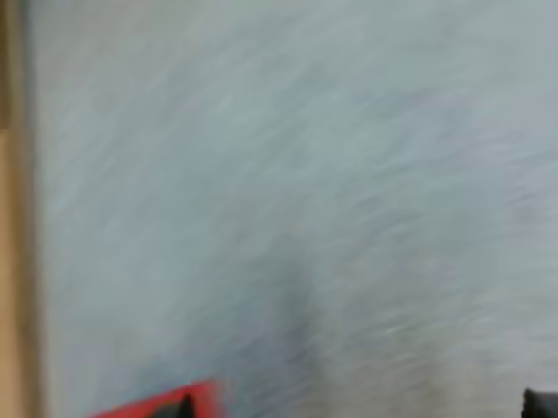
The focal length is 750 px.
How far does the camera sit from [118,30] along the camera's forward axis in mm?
353

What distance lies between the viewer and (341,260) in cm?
33.3

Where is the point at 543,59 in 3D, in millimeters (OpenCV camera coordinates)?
(130, -73, 366)

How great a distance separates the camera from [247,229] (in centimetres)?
33.3

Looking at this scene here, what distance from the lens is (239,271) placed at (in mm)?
328

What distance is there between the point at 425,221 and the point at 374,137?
46 mm

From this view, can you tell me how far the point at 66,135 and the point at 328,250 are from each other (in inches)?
4.96

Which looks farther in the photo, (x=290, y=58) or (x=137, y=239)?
(x=290, y=58)

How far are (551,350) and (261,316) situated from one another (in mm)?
131

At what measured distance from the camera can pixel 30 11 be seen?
13.99 inches

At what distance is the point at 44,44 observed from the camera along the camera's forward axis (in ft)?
1.15

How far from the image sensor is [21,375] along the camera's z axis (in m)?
0.31

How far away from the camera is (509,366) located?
32.5 cm

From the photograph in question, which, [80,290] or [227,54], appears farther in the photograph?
[227,54]

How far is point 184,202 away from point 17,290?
7.8 centimetres

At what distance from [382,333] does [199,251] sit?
88 mm

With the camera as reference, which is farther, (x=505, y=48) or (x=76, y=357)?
(x=505, y=48)

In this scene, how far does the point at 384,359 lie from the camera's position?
12.70 inches

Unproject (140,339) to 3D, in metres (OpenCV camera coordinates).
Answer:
(-0.058, 0.055, 0.318)

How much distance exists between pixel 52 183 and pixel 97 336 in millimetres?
69

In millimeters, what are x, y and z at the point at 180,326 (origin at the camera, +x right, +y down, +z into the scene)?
(-42, 50, 320)
